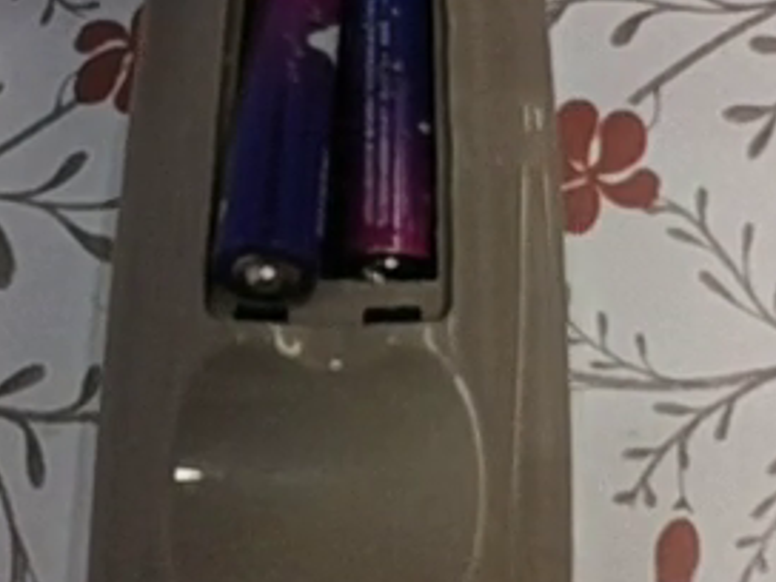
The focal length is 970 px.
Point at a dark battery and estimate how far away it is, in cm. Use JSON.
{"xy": [275, 184], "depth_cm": 9.5}
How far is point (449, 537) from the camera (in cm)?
8.4
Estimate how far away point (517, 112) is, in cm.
10.3
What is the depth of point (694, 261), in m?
0.11
